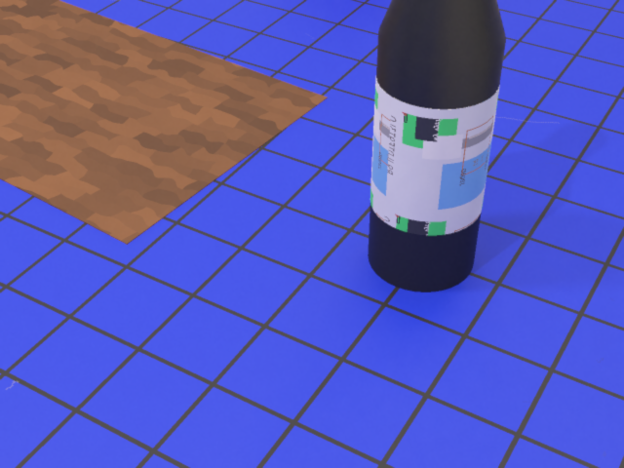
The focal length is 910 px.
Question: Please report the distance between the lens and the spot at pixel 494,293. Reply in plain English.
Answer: The depth is 49.0 centimetres.

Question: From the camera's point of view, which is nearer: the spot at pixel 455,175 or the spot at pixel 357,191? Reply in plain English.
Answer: The spot at pixel 455,175 is nearer the lens.

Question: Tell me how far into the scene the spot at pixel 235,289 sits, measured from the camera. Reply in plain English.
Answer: Estimated at 49.4 centimetres.

